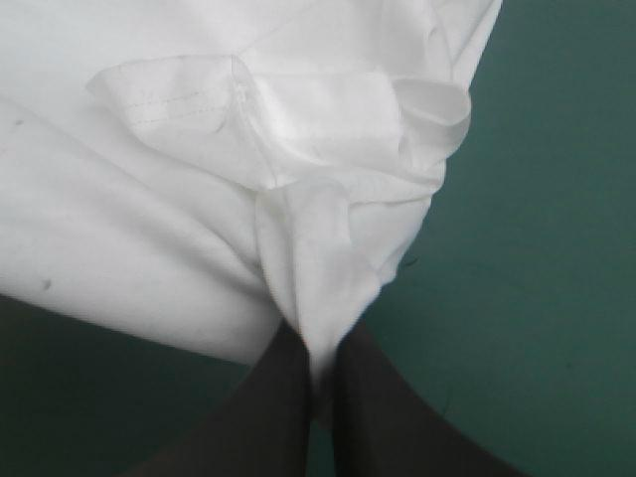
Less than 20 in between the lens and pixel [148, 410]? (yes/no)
yes

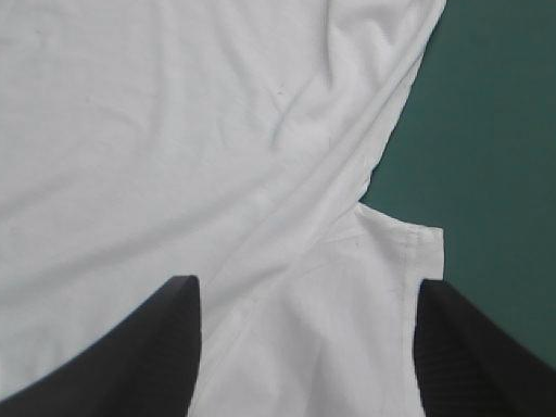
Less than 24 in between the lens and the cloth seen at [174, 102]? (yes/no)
yes

